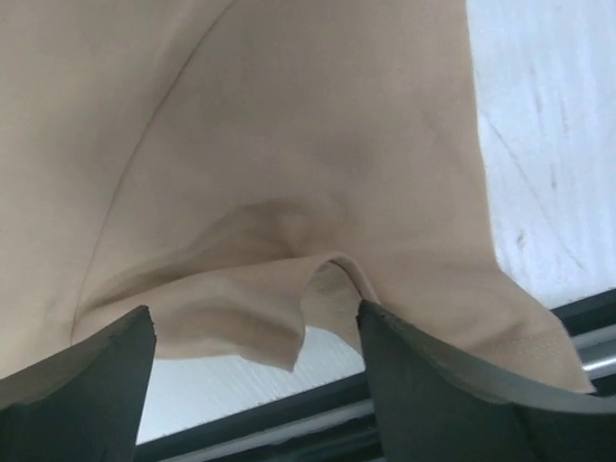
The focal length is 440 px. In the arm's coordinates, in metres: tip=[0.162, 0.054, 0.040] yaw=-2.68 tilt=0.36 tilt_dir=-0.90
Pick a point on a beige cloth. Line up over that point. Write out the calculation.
Beige cloth: pixel (181, 150)
Spot straight below the gripper: (265, 263)
Offset right in the image ≈ -0.034 m
Offset up in the image ≈ 0.042 m
Image right, in the arm's axes = (cos(yaw), sin(yaw)) = (cos(-2.68), sin(-2.68)) = (-0.895, -0.445)
Image up, in the arm's axes = (-sin(yaw), cos(yaw)) = (0.445, -0.895)
Move = offset right · image right + offset up · image up = -0.034 · (-0.895, -0.445) + 0.042 · (0.445, -0.895) = (0.049, -0.022) m
Goal = tip + move = (0.162, 0.054) + (0.049, -0.022) = (0.211, 0.032) m
Distance to move = √(0.049² + (-0.022)²) = 0.054 m
Lined up before the move (within 0.02 m)? 0.054 ≥ 0.02, so no
